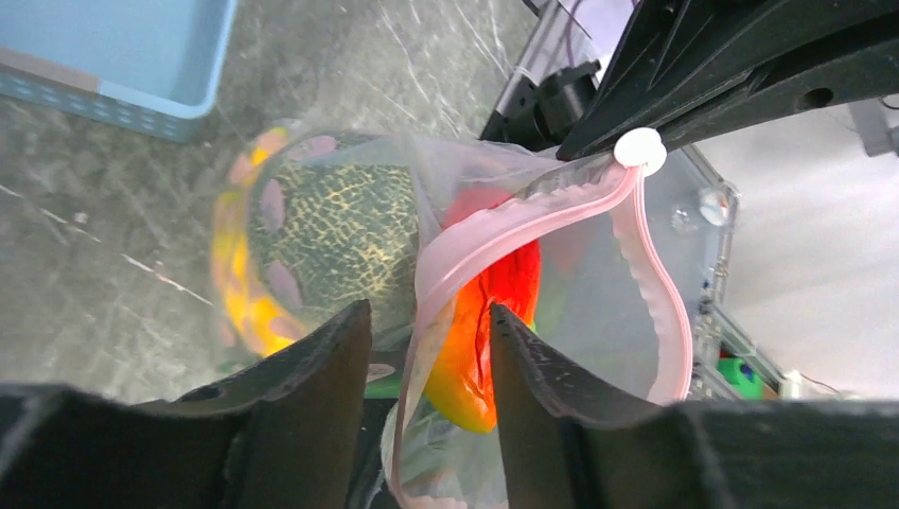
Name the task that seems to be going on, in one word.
Bagging
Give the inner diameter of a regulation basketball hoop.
18 inches (about 46 cm)
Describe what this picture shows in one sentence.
Black robot grippers are at an open clear plastic bag with a pink closure and a shiny red-orange item inside, above a grey marbled surface with a blue basket.
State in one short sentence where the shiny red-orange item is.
It is inside the clear plastic bag.
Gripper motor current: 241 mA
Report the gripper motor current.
The gripper motor current is 241 mA.
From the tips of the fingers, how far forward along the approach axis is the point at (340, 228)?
4.2cm
